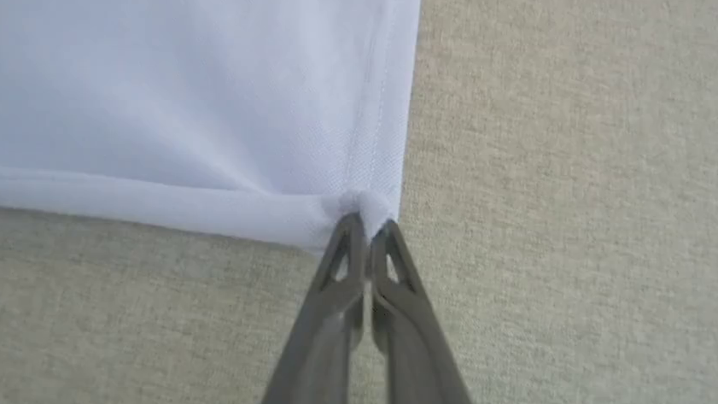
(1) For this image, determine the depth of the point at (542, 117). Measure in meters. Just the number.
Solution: 0.168
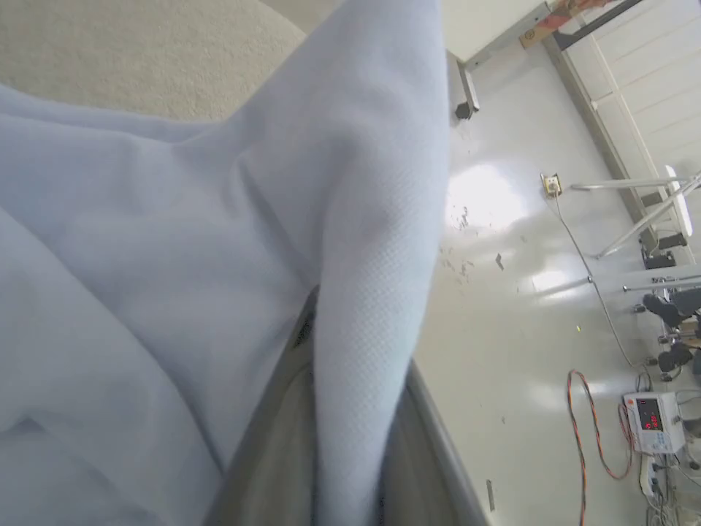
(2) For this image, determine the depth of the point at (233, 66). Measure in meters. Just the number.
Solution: 0.261
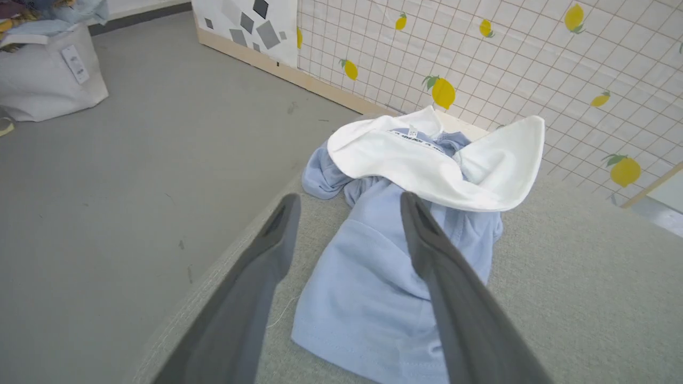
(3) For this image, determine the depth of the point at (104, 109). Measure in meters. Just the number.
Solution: 0.900
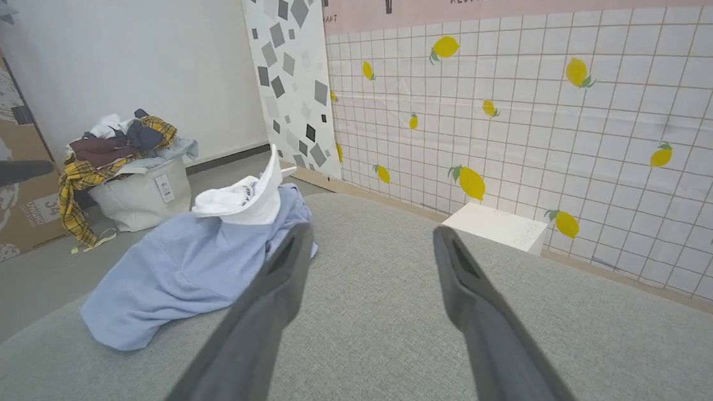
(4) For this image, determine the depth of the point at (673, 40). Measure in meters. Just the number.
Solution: 0.518
